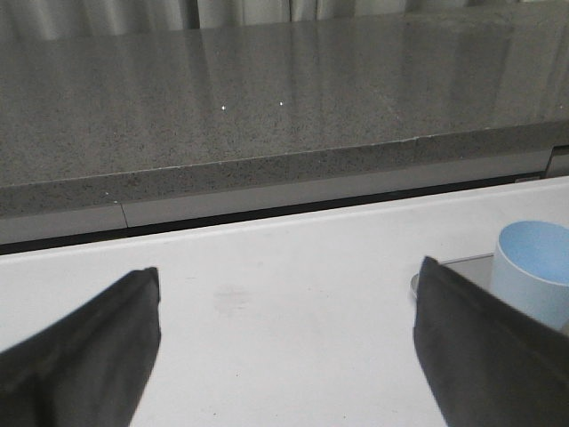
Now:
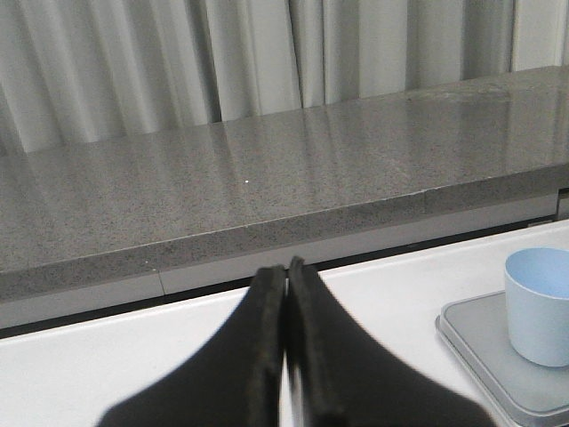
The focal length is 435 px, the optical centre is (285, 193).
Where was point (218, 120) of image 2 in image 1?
[195, 27]
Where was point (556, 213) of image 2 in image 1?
[545, 169]
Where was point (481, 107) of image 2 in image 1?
[484, 41]
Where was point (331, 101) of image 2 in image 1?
[322, 17]
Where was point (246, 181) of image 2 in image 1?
[223, 108]
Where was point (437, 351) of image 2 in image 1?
[410, 312]
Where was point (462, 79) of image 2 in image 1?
[467, 5]
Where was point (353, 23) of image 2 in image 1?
out of view
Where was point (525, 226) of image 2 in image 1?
[513, 181]
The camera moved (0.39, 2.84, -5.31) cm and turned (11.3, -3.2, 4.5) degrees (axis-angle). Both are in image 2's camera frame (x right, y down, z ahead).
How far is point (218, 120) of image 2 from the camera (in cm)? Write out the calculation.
Match in image 1: (195, 27)
Lens distortion: small
Without the rotation = (195, 27) rotated by (-11.3, 3.2, -4.5) degrees = (215, 127)
Parallax in y = 127 - 120 = 7 px, too small to triangulate
Depth ≈ 117.6 cm
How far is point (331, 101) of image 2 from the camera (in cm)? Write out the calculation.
Match in image 1: (322, 17)
Lens distortion: small
Without the rotation = (322, 17) rotated by (-11.3, 3.2, -4.5) degrees = (334, 107)
Parallax in y = 107 - 101 = 6 px, too small to triangulate
Depth ≈ 118.8 cm
